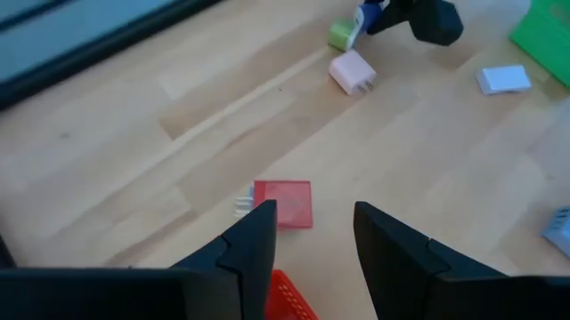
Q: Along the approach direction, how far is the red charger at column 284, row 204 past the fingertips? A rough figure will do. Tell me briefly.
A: Roughly 14 cm.
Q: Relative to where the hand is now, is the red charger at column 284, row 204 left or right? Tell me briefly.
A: Should be left.
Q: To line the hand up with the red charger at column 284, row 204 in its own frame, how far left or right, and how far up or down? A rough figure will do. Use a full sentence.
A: It's 1 cm left and 7 cm down in the gripper's frame.
